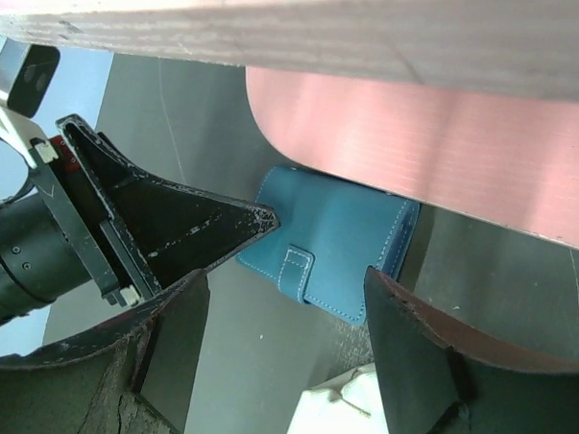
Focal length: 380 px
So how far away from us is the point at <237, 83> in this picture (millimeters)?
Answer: Looks like 318 mm.
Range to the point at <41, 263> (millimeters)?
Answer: It's about 191 mm away.
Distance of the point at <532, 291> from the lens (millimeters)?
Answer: 174 mm.
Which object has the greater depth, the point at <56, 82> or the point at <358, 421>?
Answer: The point at <56, 82> is further.
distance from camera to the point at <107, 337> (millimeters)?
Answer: I'd estimate 79 mm.
